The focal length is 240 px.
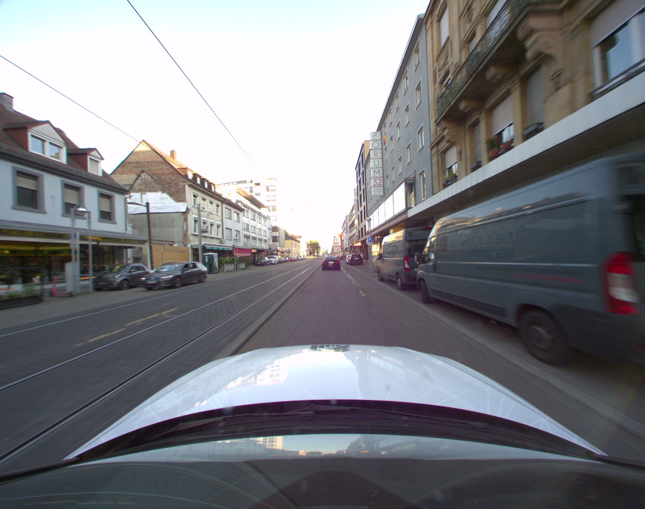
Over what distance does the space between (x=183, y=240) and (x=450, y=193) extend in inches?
1104

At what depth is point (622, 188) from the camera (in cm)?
244

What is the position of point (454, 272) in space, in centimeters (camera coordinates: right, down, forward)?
(282, 43, 535)

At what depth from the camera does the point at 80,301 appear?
34.3 ft

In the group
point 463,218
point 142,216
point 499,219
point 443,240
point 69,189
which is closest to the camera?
point 499,219

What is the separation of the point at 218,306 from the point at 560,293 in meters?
7.54

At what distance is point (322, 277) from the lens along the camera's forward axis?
16.5 m

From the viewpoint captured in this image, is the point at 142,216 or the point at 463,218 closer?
the point at 463,218

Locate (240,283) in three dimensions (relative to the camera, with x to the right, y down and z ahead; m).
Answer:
(-4.87, 1.71, 13.61)

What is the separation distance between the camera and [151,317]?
616 cm

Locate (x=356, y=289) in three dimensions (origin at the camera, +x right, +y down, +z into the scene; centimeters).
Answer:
(128, 154, 1048)

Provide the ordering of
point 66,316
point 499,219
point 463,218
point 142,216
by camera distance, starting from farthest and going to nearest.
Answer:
point 142,216 > point 66,316 > point 463,218 > point 499,219

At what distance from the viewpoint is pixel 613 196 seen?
2.49 metres

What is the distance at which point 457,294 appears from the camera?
17.2 feet

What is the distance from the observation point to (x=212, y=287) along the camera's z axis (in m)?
12.6

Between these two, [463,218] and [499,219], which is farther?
[463,218]

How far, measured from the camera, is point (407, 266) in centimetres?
915

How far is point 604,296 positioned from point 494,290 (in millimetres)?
1622

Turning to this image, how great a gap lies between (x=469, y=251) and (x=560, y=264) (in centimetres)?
189

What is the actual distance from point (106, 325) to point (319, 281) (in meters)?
9.39

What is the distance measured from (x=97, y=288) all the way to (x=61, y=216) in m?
5.49

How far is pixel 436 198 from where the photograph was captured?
10903 millimetres

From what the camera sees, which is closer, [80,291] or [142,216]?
[80,291]
